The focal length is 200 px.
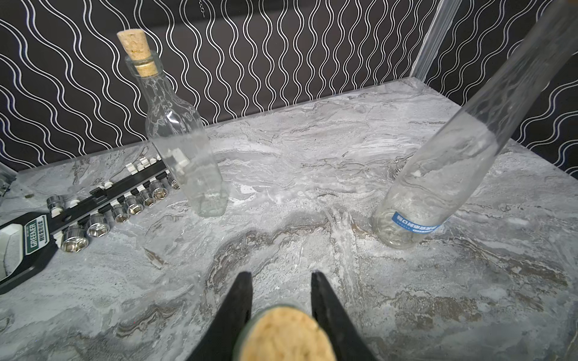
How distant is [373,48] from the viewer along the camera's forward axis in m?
0.616

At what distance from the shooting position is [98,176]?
0.440 meters

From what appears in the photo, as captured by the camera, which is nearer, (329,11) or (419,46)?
(329,11)

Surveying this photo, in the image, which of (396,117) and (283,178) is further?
(396,117)

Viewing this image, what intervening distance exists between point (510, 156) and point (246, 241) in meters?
0.612

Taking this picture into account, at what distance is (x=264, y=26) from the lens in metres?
0.475

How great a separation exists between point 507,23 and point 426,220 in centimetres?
59.0

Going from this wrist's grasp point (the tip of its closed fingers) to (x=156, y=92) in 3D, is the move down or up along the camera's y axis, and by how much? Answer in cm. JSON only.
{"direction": "up", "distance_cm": 12.9}

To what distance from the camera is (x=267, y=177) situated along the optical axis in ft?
1.426

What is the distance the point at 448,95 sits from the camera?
67.5 cm

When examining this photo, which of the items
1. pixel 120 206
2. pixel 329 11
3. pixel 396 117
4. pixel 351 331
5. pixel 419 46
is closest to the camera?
pixel 351 331

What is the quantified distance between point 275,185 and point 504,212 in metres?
0.430

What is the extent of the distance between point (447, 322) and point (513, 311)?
0.315 ft

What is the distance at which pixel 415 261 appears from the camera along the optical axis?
1.063 feet

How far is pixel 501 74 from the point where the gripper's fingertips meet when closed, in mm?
223

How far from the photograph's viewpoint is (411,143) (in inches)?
19.45

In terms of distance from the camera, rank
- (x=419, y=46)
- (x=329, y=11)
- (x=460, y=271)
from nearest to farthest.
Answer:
(x=460, y=271) → (x=329, y=11) → (x=419, y=46)

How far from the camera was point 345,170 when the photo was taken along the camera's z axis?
0.444m

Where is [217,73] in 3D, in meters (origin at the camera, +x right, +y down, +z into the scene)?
(-0.168, -0.226, 0.503)

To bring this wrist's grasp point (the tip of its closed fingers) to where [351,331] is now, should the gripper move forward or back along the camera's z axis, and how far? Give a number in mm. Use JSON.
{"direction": "back", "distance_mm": 34}

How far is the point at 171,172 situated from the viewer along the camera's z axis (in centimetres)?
28.5

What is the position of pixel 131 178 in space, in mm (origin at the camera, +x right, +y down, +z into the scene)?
(-316, 15, 417)

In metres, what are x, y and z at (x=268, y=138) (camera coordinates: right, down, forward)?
(-0.040, -0.076, 0.511)

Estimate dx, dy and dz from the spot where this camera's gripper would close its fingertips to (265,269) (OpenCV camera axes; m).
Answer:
(-0.031, 0.096, 0.224)

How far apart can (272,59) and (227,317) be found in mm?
561

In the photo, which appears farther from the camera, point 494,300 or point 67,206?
point 67,206

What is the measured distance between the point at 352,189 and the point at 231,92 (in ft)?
1.279
